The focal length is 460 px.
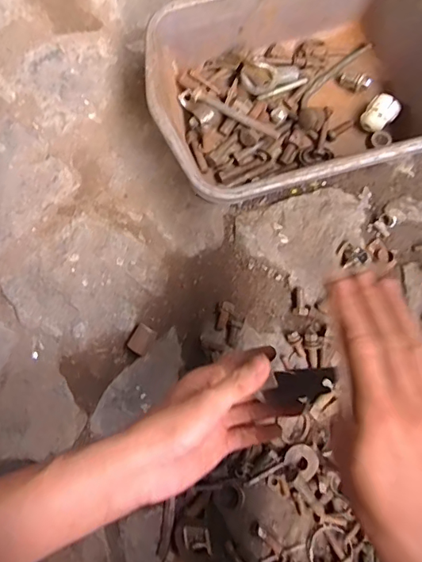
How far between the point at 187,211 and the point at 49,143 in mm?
215

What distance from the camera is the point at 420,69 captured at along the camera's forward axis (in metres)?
0.546

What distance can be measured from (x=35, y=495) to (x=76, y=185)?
37.6 centimetres

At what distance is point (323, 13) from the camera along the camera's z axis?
57.3cm

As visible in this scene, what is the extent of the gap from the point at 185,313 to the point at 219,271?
0.067 m

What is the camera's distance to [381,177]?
23.90 inches

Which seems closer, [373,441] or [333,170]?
[373,441]

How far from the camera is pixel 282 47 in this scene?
0.598 metres

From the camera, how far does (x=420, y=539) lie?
0.956 ft

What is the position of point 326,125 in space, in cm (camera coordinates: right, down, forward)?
(15.3, -20.7, 59.4)

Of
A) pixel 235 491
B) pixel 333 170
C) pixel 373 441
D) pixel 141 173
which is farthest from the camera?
pixel 141 173

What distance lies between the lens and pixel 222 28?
1.804 ft

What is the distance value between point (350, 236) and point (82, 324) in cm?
34.4

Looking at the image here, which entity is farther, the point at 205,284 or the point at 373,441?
the point at 205,284

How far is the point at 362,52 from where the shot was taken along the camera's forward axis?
60.9 centimetres

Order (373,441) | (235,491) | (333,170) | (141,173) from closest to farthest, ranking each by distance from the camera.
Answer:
(373,441) < (333,170) < (235,491) < (141,173)

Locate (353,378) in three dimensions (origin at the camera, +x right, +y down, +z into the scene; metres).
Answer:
(0.087, 0.057, 0.307)

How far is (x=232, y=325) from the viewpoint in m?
0.566

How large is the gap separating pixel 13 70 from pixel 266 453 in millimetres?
608

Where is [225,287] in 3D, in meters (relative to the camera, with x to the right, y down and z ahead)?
(0.017, 0.004, 0.584)

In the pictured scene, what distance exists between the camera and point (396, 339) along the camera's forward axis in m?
0.318

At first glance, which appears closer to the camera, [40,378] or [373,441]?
[373,441]

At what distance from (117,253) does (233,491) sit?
0.293 metres
